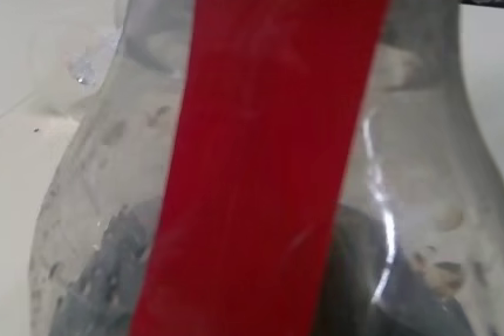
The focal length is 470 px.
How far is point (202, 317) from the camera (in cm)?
7.1
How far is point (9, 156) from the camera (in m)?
0.301
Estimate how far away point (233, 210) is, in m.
0.088
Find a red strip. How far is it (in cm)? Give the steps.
Position in the image: (285, 38)
Edges: (164, 199), (330, 231)
Size in pixels = sqrt((330 - 164)**2 + (231 - 199)**2) = 169 px
True size ~ 3.5 cm
Distance from the camera = focal length * true size / size in pixels = 470 * 3.5 / 169 = 9.7 cm
